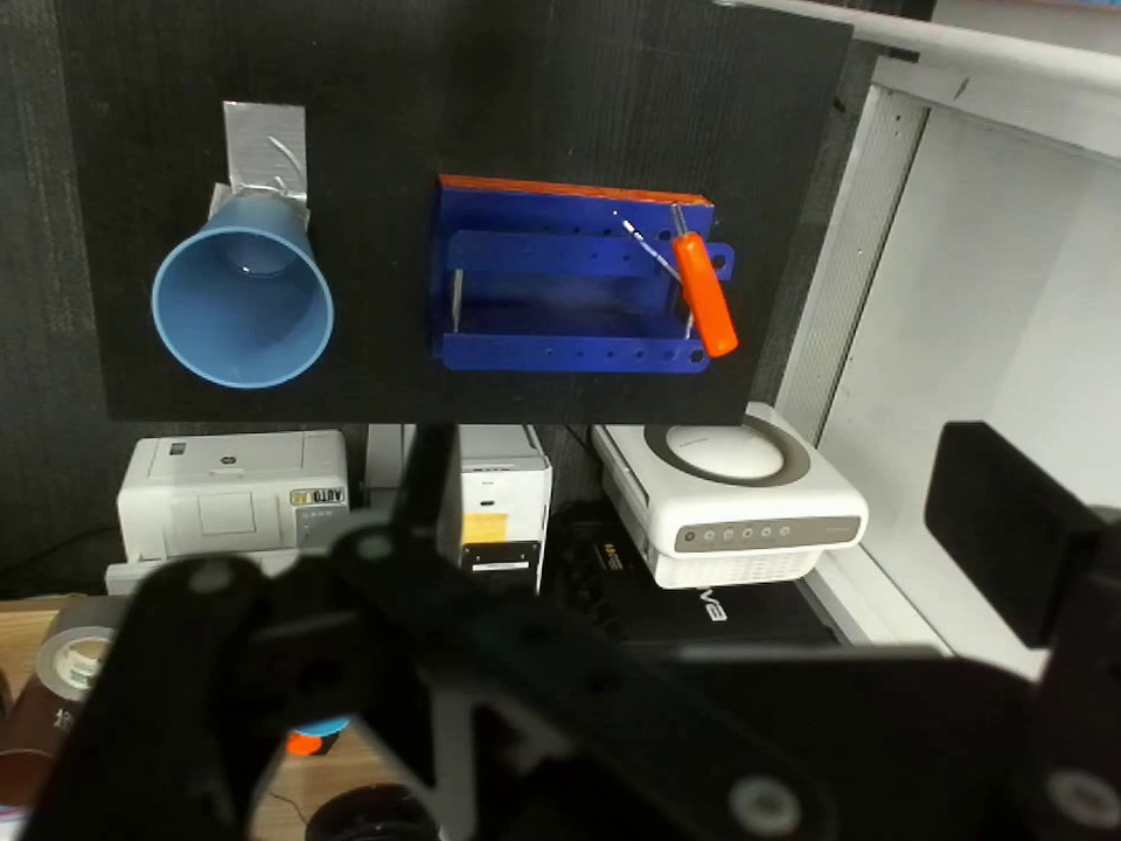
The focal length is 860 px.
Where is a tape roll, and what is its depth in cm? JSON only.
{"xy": [81, 632], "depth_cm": 88.4}
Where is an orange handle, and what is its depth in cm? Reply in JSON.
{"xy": [693, 261], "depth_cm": 44.8}
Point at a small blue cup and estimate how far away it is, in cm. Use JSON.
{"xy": [242, 299], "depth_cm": 52.0}
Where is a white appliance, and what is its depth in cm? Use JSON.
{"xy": [236, 494], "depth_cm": 145.8}
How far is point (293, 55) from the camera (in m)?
0.504
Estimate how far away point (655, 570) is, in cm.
150.1
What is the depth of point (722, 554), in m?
1.497
